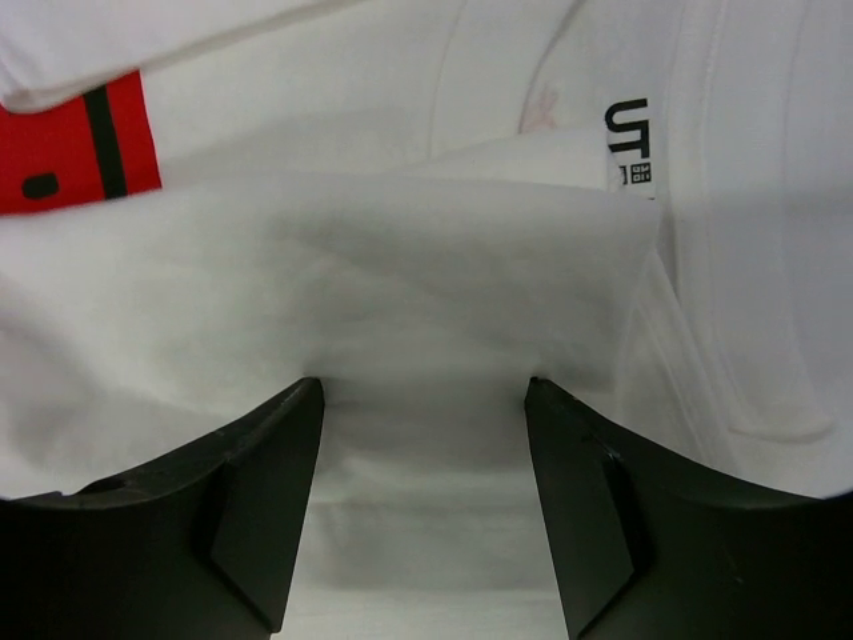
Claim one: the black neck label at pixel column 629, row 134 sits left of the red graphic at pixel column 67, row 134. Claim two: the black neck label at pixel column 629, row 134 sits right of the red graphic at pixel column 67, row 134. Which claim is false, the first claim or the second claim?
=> the first claim
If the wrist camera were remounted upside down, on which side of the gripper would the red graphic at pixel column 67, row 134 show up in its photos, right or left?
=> right
